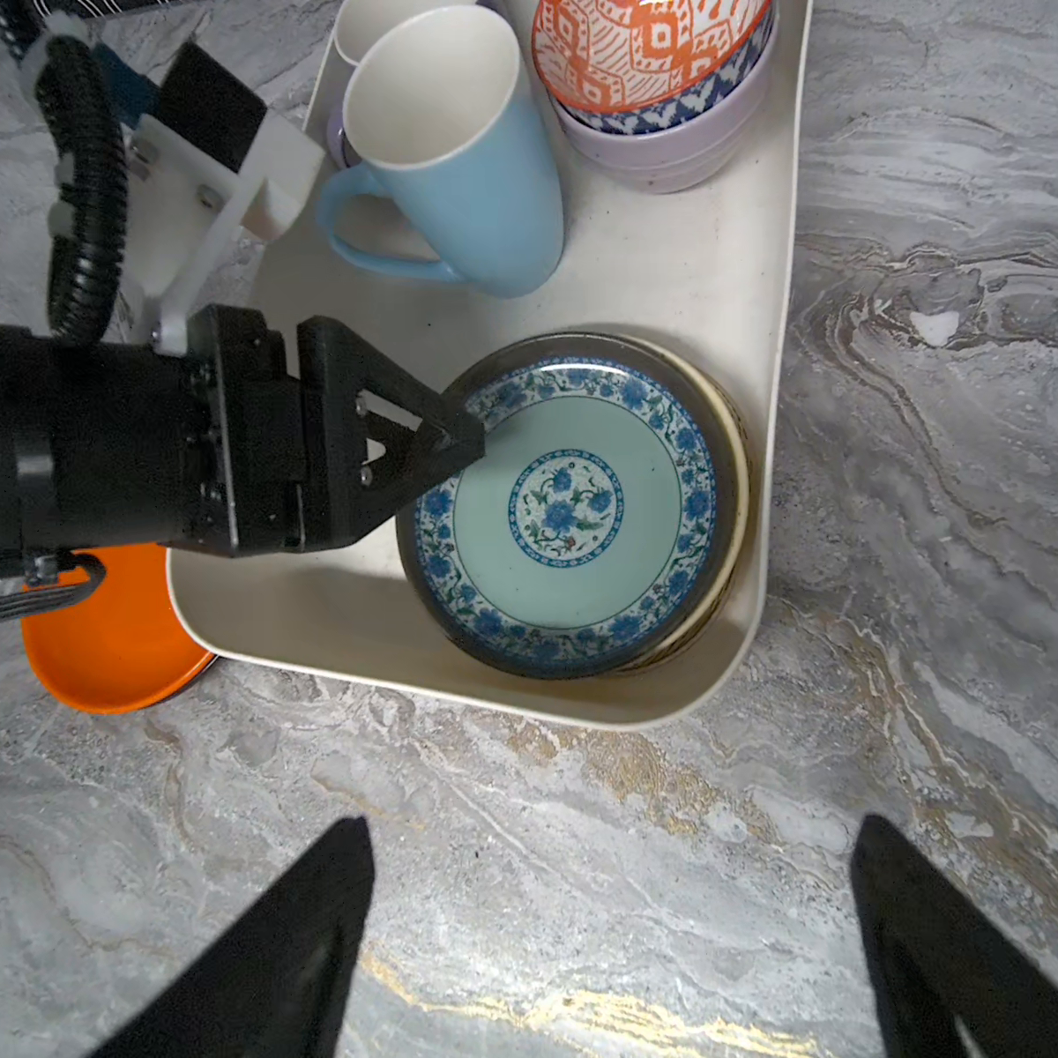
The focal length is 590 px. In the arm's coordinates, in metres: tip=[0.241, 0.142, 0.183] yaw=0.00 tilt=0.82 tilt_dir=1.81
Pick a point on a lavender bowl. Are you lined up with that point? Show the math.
Lavender bowl: pixel (671, 137)
Where the gripper would land, going straight down: (703, 769)
Gap right in the picture ≈ 0.007 m (as if seen from straight overhead; perspective puts the point's pixel left of the landing spot)
Gap up in the picture ≈ 0.256 m
Picture right, in the arm's axes = (cos(yaw), sin(yaw)) = (cos(0.00), sin(0.00)) = (1.000, 0.000)
Picture up, in the arm's axes = (-sin(yaw), cos(yaw)) = (0.000, 1.000)
Move = gap right · picture right + gap up · picture up = 0.007 · (1.000, 0.000) + 0.256 · (0.000, 1.000) = (0.007, 0.256) m
New position = tip + move = (0.241, 0.142) + (0.007, 0.256) = (0.248, 0.398) m
Length of the move = √(0.007² + 0.256²) = 0.256 m
Lined up (within 0.02 m)? 0.256 ≥ 0.02, so no
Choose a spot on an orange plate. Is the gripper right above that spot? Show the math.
Orange plate: pixel (104, 642)
Where the gripper would land, going straight down: (703, 769)
Gap right in the picture ≈ -0.333 m
Gap up in the picture ≈ 0.062 m
Picture right, in the arm's axes = (cos(yaw), sin(yaw)) = (cos(0.00), sin(0.00)) = (1.000, 0.000)
Picture up, in the arm's axes = (-sin(yaw), cos(yaw)) = (0.000, 1.000)
Move = gap right · picture right + gap up · picture up = -0.333 · (1.000, 0.000) + 0.062 · (0.000, 1.000) = (-0.333, 0.062) m
New position = tip + move = (0.241, 0.142) + (-0.333, 0.062) = (-0.092, 0.204) m
Length of the move = √((-0.333)² + 0.062²) = 0.339 m
Lined up (within 0.02 m)? 0.339 ≥ 0.02, so no
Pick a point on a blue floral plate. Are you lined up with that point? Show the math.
Blue floral plate: pixel (581, 540)
Where the gripper would land, going straight down: (703, 769)
Gap right in the picture ≈ -0.048 m
Gap up in the picture ≈ 0.092 m
Picture right, in the arm's axes = (cos(yaw), sin(yaw)) = (cos(0.00), sin(0.00)) = (1.000, 0.000)
Picture up, in the arm's axes = (-sin(yaw), cos(yaw)) = (0.000, 1.000)
Move = gap right · picture right + gap up · picture up = -0.048 · (1.000, 0.000) + 0.092 · (0.000, 1.000) = (-0.048, 0.092) m
New position = tip + move = (0.241, 0.142) + (-0.048, 0.092) = (0.193, 0.234) m
Length of the move = √((-0.048)² + 0.092²) = 0.104 m
Lined up (within 0.02 m)? 0.104 ≥ 0.02, so no
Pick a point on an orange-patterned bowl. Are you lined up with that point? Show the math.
Orange-patterned bowl: pixel (644, 45)
Where the gripper would land, going straight down: (703, 769)
Gap right in the picture ≈ -0.001 m
Gap up in the picture ≈ 0.288 m
Picture right, in the arm's axes = (cos(yaw), sin(yaw)) = (cos(0.00), sin(0.00)) = (1.000, 0.000)
Picture up, in the arm's axes = (-sin(yaw), cos(yaw)) = (0.000, 1.000)
Move = gap right · picture right + gap up · picture up = -0.001 · (1.000, 0.000) + 0.288 · (0.000, 1.000) = (-0.001, 0.288) m
New position = tip + move = (0.241, 0.142) + (-0.001, 0.288) = (0.240, 0.430) m
Length of the move = √((-0.001)² + 0.288²) = 0.288 m
Lined up (within 0.02 m)? 0.288 ≥ 0.02, so no
